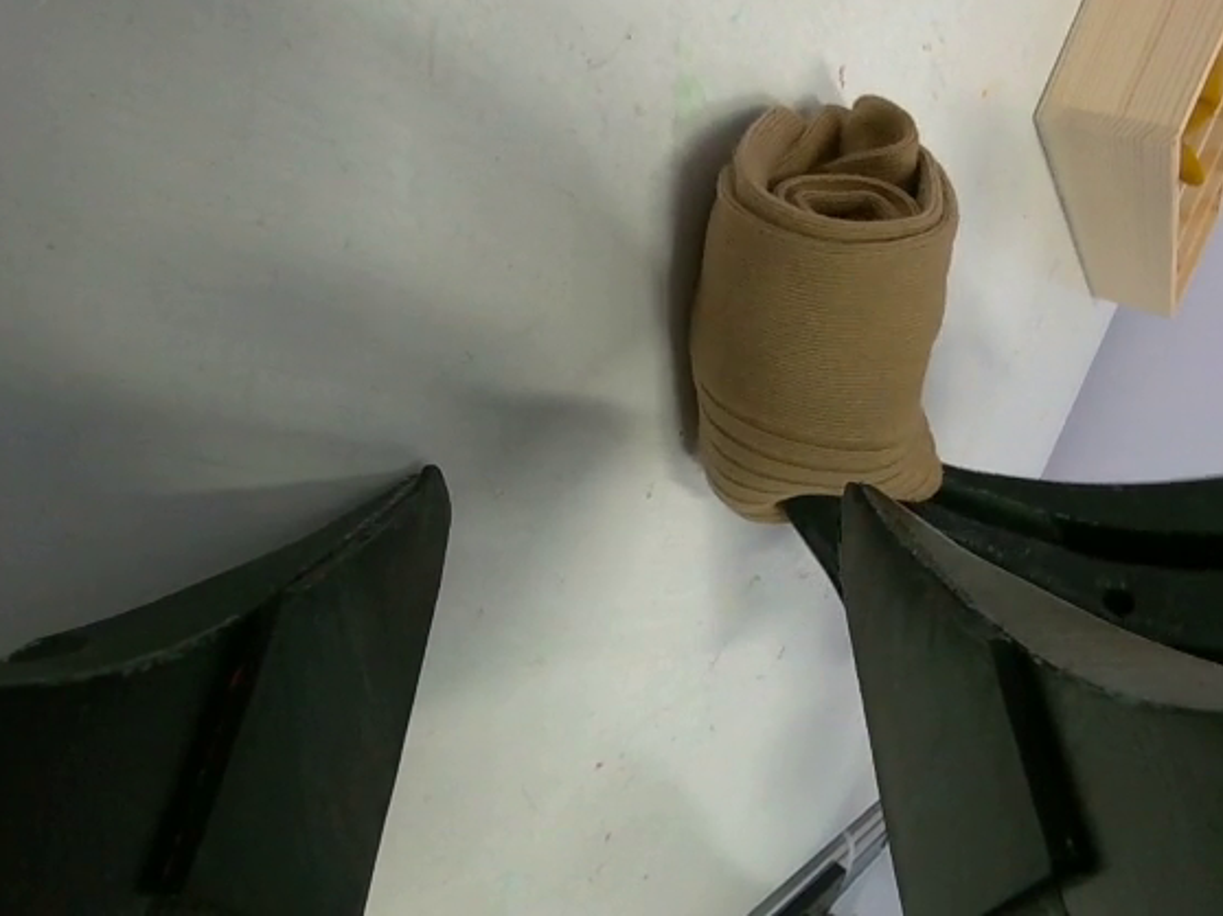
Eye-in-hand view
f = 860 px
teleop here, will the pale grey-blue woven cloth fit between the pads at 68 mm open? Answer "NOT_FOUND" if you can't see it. NOT_FOUND
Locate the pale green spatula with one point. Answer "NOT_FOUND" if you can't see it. NOT_FOUND
